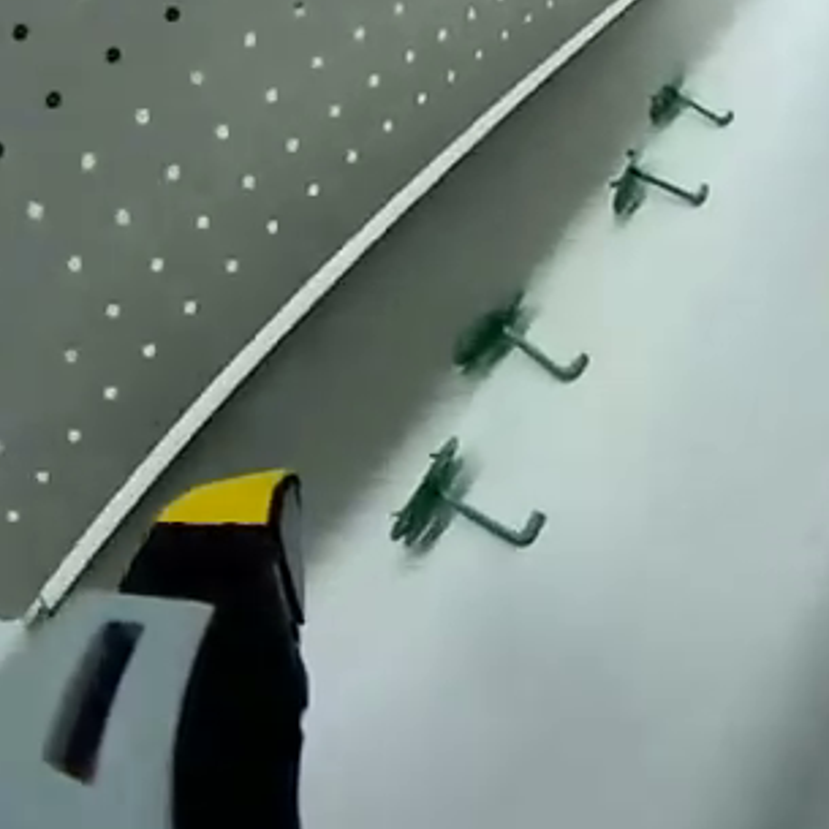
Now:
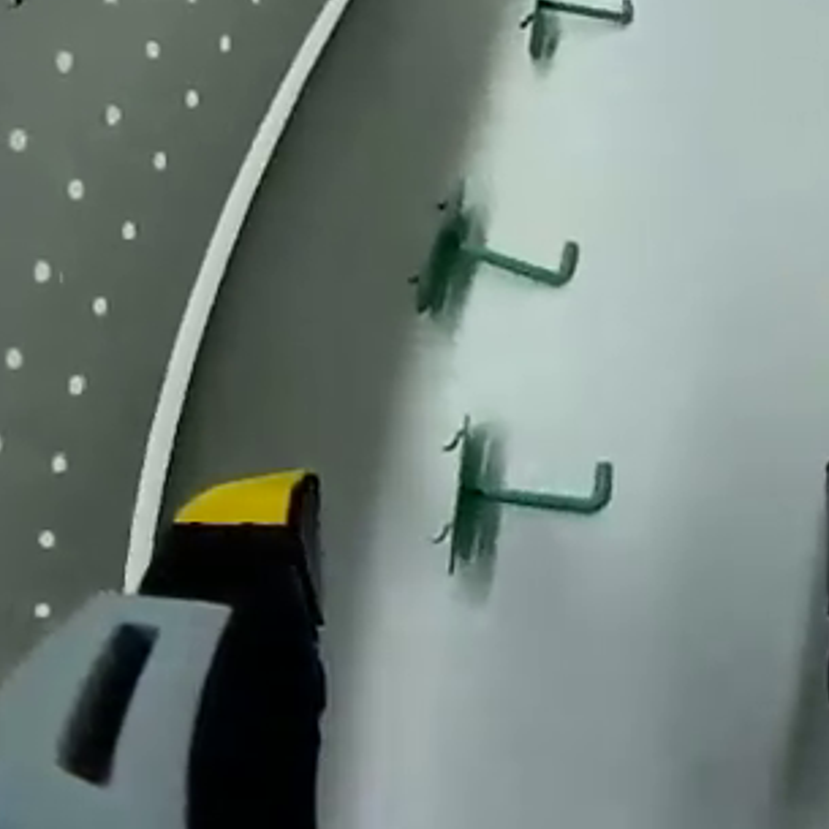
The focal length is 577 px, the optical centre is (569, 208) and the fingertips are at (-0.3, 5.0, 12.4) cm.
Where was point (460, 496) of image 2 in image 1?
[422, 488]
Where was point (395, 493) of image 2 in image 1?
[378, 483]
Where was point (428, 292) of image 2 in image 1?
[467, 353]
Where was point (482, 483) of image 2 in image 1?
[447, 492]
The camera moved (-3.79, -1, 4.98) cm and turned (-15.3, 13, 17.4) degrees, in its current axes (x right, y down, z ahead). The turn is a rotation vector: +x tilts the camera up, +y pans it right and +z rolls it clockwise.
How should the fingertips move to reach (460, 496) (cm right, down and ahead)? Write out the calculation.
Match in image 1: (422, 488)
Lens distortion: too large to triangulate
Depth by eye ≈ 13.9 cm
Right of the camera ≈ -2.9 cm
Down from the camera ≈ 7.7 cm
From the fingertips = (right, down, depth) - fingertips = (-2.9, 7.7, 13.9) - (-0.3, 5.0, 12.4) = (-2.6, 2.7, 1.5) cm
Would closing now pinch that exact spot? no
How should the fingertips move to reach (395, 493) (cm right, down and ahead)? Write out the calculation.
Match in image 1: (378, 483)
Lens distortion: too large to triangulate
Depth by eye ≈ 14.9 cm
Right of the camera ≈ -5.1 cm
Down from the camera ≈ 8.3 cm
From the fingertips = (right, down, depth) - fingertips = (-5.1, 8.3, 14.9) - (-0.3, 5.0, 12.4) = (-4.8, 3.3, 2.5) cm
Would closing now pinch that exact spot? no
